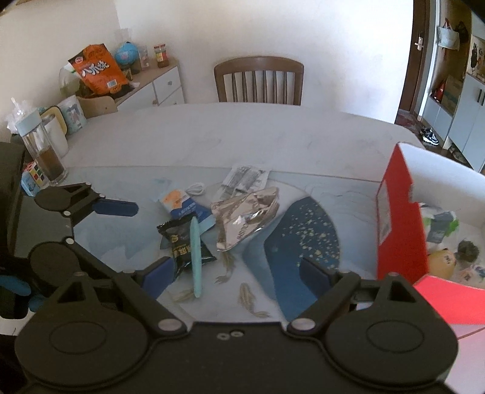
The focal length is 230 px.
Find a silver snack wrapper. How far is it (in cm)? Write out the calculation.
Pixel: (241, 215)
Edge pixels: (219, 227), (277, 211)
Size in pixels = √((277 − 219)² + (227 − 211)²) = 60 px
Physical size ≈ 7.6 cm
Distance = focal length × physical size / size in pixels = 230 × 7.6 / 60 = 29.1 cm
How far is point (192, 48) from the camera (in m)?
0.992
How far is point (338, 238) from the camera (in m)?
0.286
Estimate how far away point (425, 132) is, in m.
1.758
